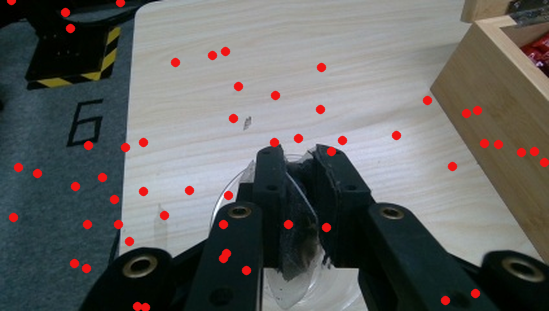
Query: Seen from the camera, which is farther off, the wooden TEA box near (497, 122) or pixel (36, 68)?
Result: Pixel (36, 68) is farther.
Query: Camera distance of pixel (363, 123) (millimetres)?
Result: Roughly 257mm from the viewpoint.
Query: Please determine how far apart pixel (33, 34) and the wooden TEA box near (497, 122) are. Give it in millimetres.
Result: Straight line: 1822mm.
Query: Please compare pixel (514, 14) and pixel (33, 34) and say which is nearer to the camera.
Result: Pretty sure it's pixel (514, 14).
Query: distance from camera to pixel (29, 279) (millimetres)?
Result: 790mm from the camera.
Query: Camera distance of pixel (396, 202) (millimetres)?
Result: Depth: 219mm.
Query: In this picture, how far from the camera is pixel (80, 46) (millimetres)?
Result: Its depth is about 1240mm.
